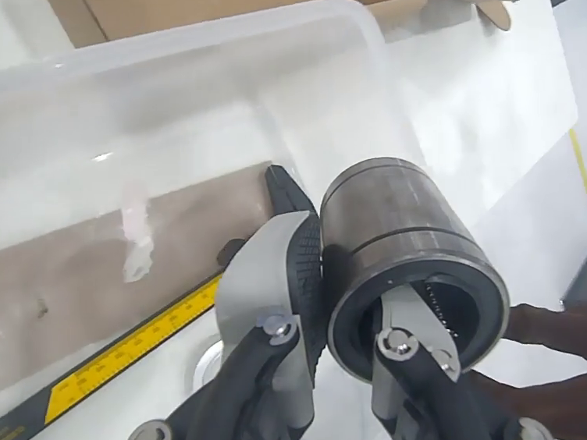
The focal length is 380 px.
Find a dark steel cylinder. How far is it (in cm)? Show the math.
Pixel: (392, 229)
Opposite edges: (323, 273), (487, 260)
Apparent span = sqrt((487 - 323)^2 + (273 - 260)^2) = 165 px
Actual span: about 5.0 cm
Distance = focal length * actual span / apparent span = 380 * 5.0 / 165 = 11.5 cm
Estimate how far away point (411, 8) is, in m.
0.251
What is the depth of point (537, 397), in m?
1.049
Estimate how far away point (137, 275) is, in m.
0.199
